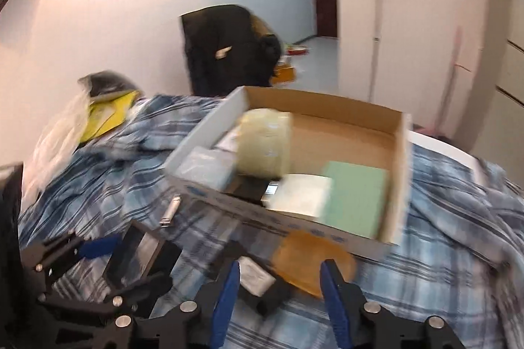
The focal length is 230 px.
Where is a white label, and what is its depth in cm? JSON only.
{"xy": [256, 281], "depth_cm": 16.7}
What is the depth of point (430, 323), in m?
0.061
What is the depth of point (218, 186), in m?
0.209
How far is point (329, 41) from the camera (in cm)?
305.4
